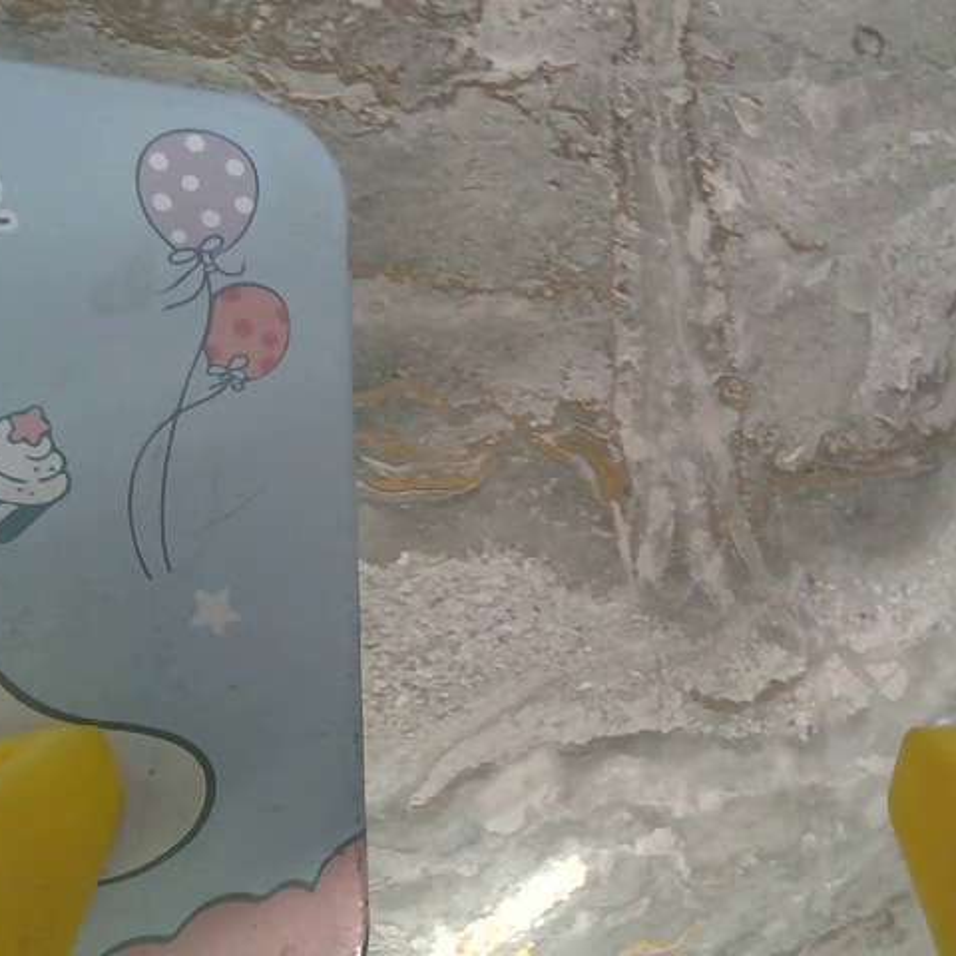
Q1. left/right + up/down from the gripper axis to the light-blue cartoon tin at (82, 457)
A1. 52 millimeters to the left, then 33 millimeters up.

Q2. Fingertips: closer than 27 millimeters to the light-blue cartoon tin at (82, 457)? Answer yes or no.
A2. No.

